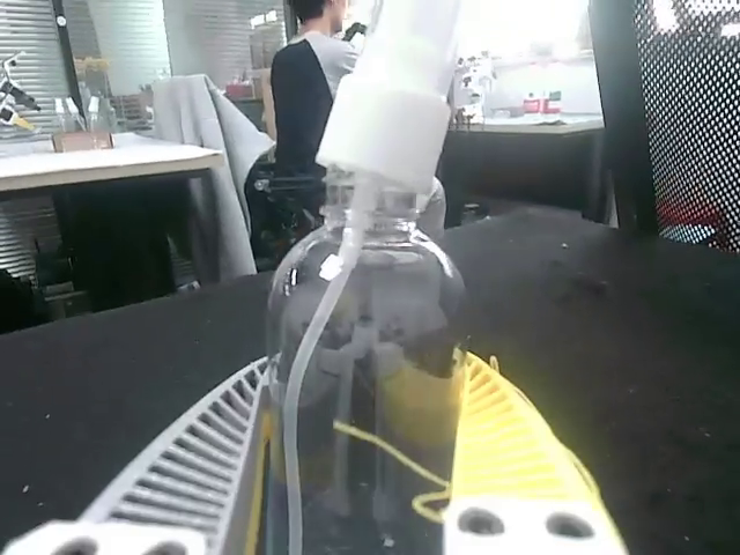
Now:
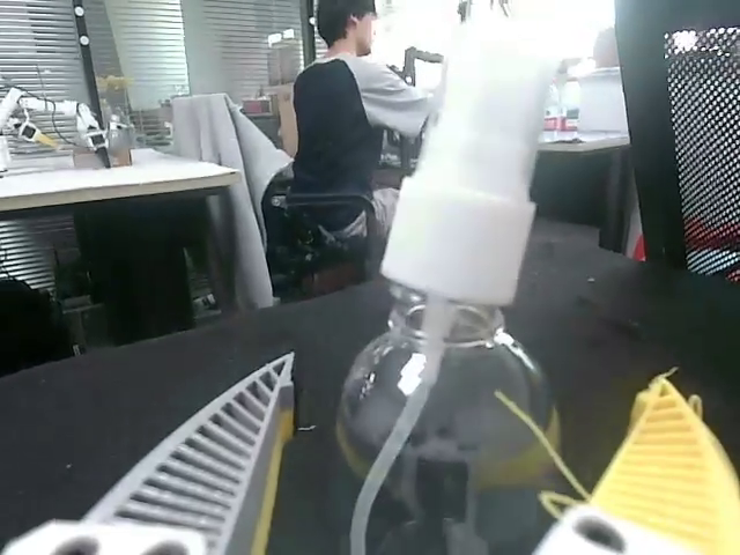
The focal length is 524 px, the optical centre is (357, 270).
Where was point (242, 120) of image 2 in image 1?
[223, 103]
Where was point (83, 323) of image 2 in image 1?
[66, 310]
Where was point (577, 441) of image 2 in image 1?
[540, 384]
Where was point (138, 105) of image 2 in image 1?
[118, 91]
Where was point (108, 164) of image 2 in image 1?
[87, 147]
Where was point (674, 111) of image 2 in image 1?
[644, 76]
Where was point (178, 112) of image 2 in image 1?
[158, 95]
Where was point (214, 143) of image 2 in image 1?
[195, 126]
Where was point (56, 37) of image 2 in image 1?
[31, 17]
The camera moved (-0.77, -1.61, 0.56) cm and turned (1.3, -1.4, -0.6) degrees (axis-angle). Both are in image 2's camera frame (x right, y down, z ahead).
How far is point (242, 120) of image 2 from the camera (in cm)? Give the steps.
Same point in image 1: (223, 103)
Lens distortion: small
With the camera's turn undone = (223, 103) rotated by (-1.3, 1.4, 0.6) degrees = (239, 116)
Shift in y = 116 - 120 = -4 px, too small to triangulate
Depth ~ 145.6 cm
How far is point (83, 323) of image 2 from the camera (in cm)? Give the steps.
Same point in image 1: (66, 310)
Lens distortion: small
With the camera's turn undone = (66, 310) rotated by (-1.3, 1.4, 0.6) degrees = (82, 318)
Shift in y = 318 - 323 = -5 px, too small to triangulate
Depth ~ 165.9 cm
